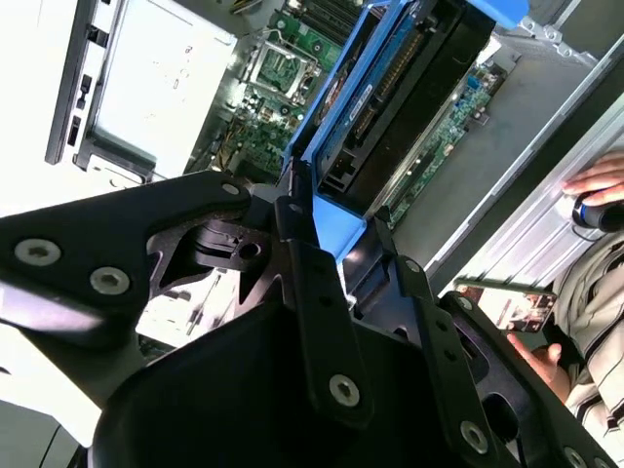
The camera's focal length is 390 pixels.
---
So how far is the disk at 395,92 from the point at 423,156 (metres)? 0.343 metres
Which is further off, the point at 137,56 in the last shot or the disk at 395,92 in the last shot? the point at 137,56 in the last shot
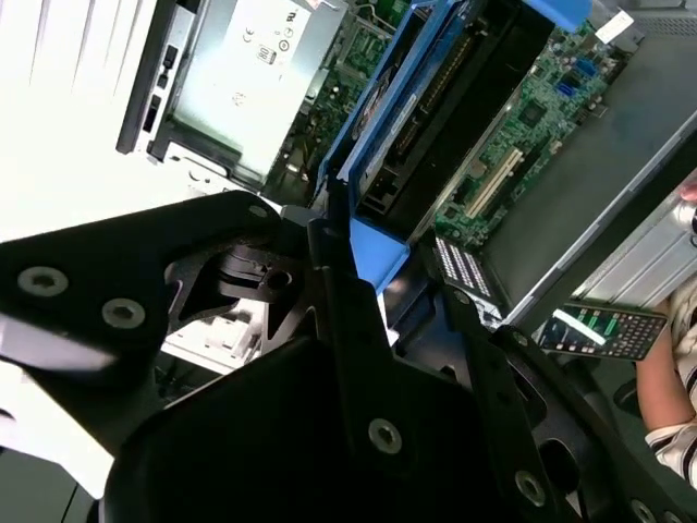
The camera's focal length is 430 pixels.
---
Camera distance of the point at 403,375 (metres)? 0.086 metres
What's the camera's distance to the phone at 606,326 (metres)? 0.570 metres
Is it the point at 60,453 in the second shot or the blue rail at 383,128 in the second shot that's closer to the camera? the point at 60,453 in the second shot
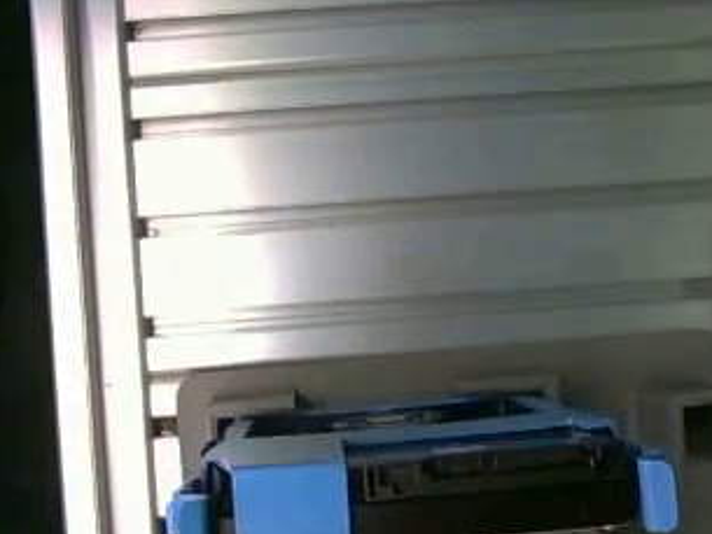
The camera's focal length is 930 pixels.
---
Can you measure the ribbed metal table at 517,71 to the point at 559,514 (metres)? 0.212 metres
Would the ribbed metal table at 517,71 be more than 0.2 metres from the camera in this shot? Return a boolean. true
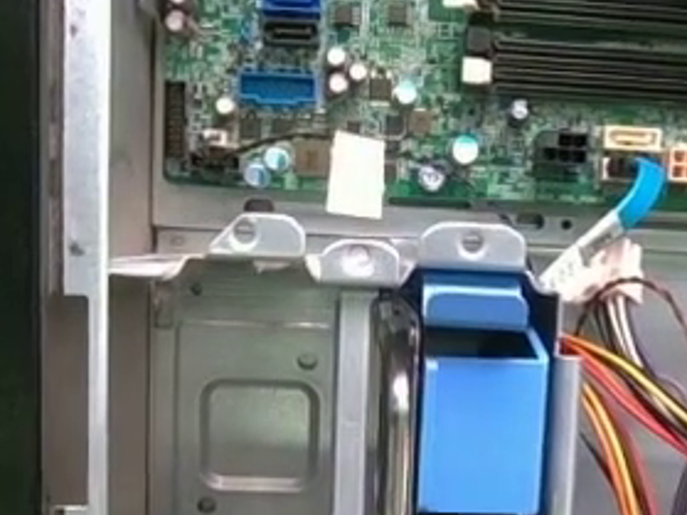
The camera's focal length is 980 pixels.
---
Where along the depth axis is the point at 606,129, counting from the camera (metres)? 0.299 metres
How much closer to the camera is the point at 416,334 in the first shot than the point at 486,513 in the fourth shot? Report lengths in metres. 0.072 metres
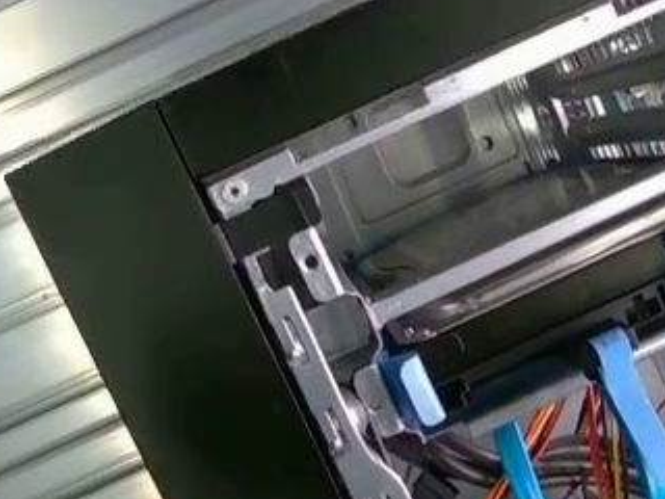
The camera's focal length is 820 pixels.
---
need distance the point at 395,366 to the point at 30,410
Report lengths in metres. 0.220 metres
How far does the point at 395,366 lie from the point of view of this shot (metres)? 0.192 metres
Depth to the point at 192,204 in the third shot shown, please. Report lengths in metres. 0.366 metres
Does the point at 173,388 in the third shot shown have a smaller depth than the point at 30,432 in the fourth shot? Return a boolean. false
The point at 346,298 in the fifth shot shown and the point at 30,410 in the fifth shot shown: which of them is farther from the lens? the point at 30,410 in the fifth shot shown
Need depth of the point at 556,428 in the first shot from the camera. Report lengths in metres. 0.085 metres
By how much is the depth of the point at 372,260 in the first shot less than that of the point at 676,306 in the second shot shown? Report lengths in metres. 0.606 metres
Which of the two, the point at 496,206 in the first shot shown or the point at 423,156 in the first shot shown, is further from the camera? the point at 423,156 in the first shot shown
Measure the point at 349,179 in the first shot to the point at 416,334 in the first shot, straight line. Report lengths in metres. 0.070 metres
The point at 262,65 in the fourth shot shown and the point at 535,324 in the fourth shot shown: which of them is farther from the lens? the point at 262,65 in the fourth shot shown
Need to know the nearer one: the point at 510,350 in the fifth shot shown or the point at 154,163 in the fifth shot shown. the point at 154,163 in the fifth shot shown
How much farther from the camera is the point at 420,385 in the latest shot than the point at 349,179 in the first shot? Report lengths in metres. 0.045 metres
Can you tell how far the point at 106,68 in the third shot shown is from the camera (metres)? 0.367 metres
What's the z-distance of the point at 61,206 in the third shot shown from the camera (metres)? 0.364 metres
